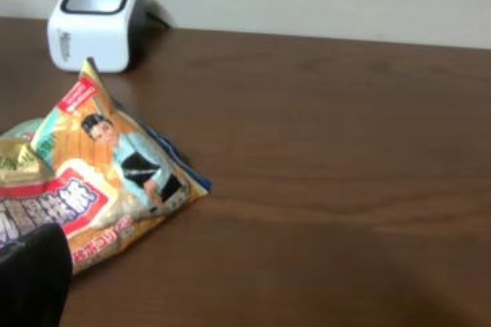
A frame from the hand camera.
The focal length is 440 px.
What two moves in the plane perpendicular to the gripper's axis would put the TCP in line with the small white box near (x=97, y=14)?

The alignment correction needed for the small white box near (x=97, y=14) in the end effector's frame is 8.1 in left and 1.5 in down.

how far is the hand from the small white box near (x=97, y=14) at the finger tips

About 17.6 in from the small white box near (x=97, y=14).

